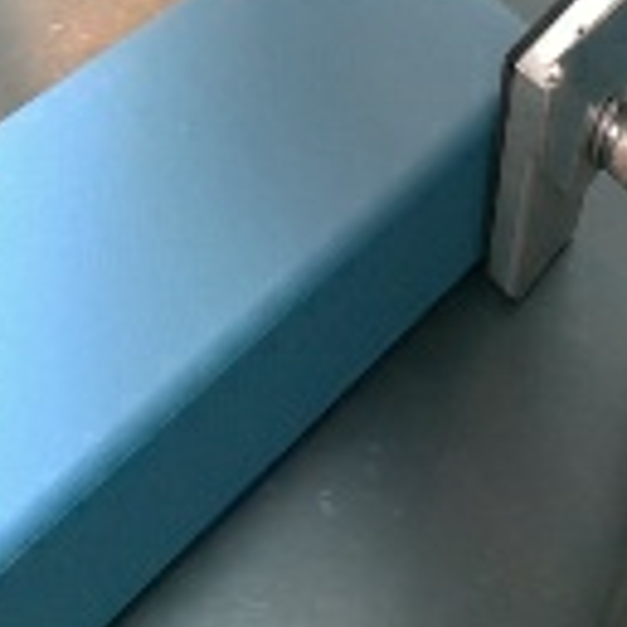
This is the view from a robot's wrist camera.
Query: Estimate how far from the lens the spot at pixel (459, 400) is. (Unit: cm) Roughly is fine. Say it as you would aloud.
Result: thirteen centimetres
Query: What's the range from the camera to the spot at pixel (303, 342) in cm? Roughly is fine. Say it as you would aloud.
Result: twelve centimetres
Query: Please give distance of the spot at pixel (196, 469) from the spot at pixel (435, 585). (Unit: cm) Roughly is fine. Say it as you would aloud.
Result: four centimetres
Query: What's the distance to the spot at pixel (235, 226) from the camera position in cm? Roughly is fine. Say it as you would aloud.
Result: twelve centimetres
